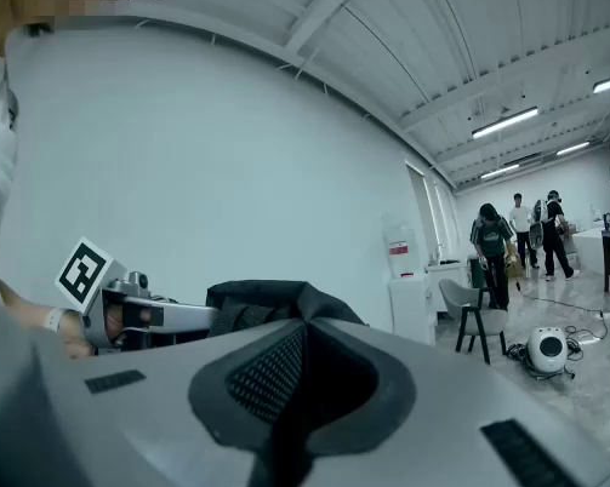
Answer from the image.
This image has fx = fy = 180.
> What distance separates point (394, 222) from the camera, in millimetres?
~1446 mm
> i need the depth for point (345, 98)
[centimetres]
~166.8 cm
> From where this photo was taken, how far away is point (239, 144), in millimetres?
~867 mm
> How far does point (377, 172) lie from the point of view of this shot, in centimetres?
~172.9 cm
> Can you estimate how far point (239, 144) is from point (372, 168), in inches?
~53.1 in
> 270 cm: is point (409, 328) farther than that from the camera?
No
